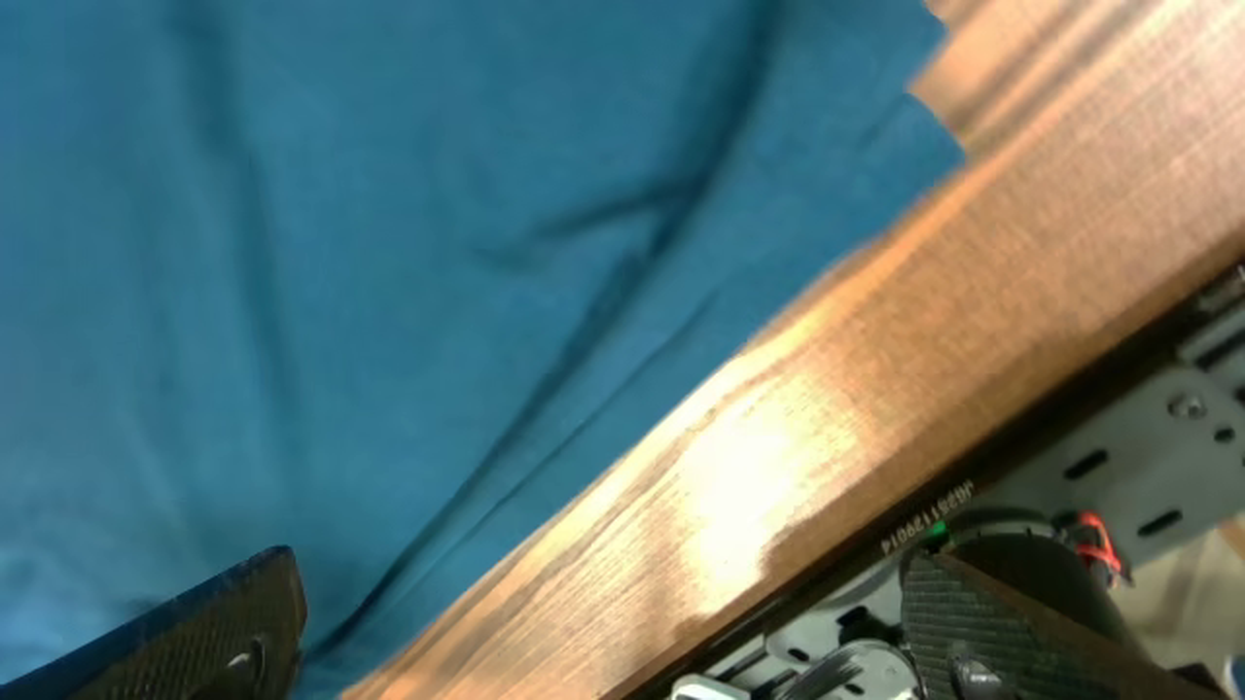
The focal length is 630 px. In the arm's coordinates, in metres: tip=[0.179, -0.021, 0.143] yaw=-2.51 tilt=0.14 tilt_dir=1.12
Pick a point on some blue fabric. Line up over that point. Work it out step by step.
Blue fabric: pixel (409, 230)
Spot straight below the gripper: (669, 251)
Gap right in the image: about -0.100 m
Gap up in the image: about 0.000 m
Image right, in the arm's axes = (cos(yaw), sin(yaw)) = (cos(-2.51), sin(-2.51)) = (-0.807, -0.590)
Image up, in the arm's axes = (-sin(yaw), cos(yaw)) = (0.590, -0.807)
Move = gap right * image right + gap up * image up = -0.100 * (-0.807, -0.590) + 0.000 * (0.590, -0.807) = (0.081, 0.059) m
Goal = tip + move = (0.179, -0.021) + (0.081, 0.059) = (0.260, 0.038) m
Length of the move = sqrt(0.081^2 + 0.059^2) = 0.100 m
Lined up before moving (within 0.02 m)? 0.100 >= 0.02, so no
